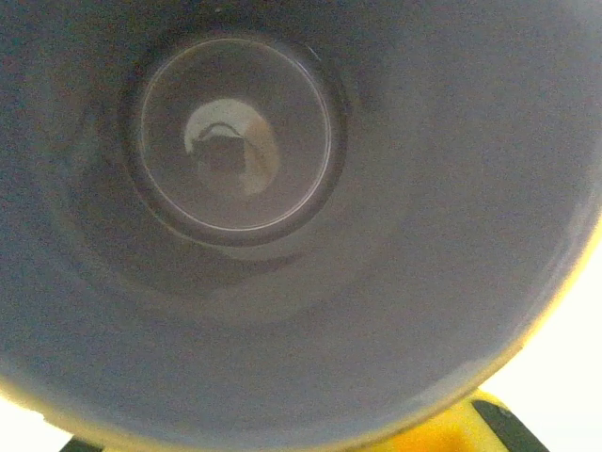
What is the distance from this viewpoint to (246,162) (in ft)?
0.46

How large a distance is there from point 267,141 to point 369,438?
0.11 meters

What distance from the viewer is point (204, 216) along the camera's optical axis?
0.14m

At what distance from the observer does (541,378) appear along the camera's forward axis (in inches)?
8.36

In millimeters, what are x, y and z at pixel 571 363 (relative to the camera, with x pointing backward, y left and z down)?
(-214, -159, 81)

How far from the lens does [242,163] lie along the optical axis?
0.14 metres

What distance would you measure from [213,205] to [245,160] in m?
0.02

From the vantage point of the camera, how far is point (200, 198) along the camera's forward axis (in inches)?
5.37

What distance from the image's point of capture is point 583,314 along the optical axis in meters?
0.22

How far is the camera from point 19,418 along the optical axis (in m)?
0.19

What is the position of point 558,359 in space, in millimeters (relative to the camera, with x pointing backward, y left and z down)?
(-214, -152, 78)

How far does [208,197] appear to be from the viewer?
0.14m

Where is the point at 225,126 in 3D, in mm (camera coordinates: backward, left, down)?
(-137, 27, -37)

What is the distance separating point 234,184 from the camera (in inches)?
5.47
